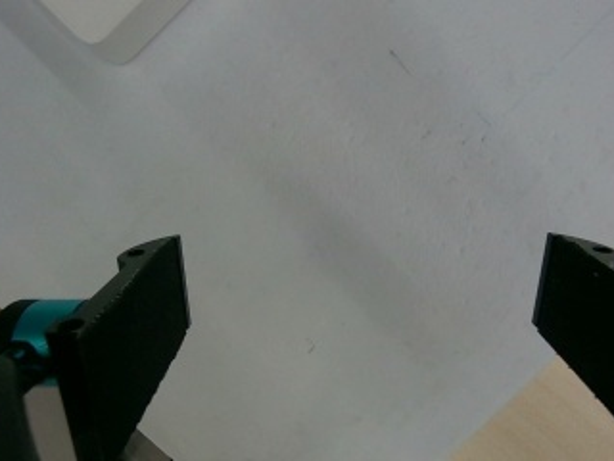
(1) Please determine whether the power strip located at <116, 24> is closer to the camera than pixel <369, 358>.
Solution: yes
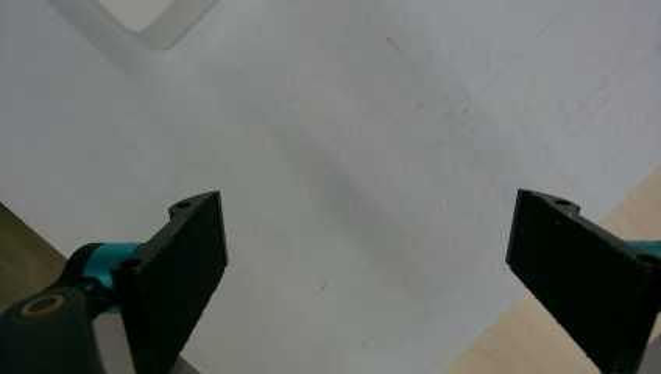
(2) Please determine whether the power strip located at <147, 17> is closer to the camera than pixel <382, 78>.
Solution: yes
